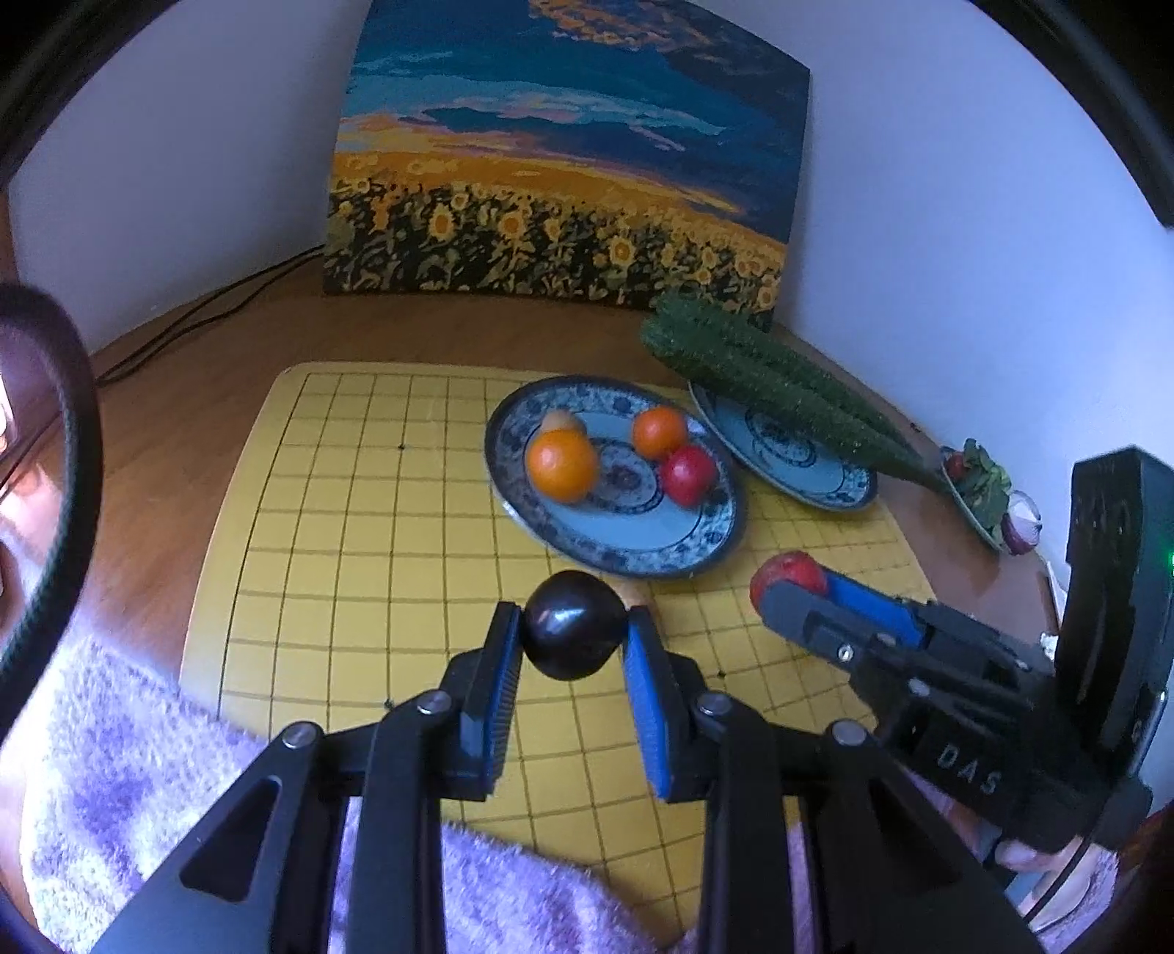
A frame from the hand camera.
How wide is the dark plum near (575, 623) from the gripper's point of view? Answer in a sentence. The dark plum near (575, 623) has a width of 2.8 centimeters.
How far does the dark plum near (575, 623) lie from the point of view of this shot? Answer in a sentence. The dark plum near (575, 623) sits 10.7 centimeters from the camera.
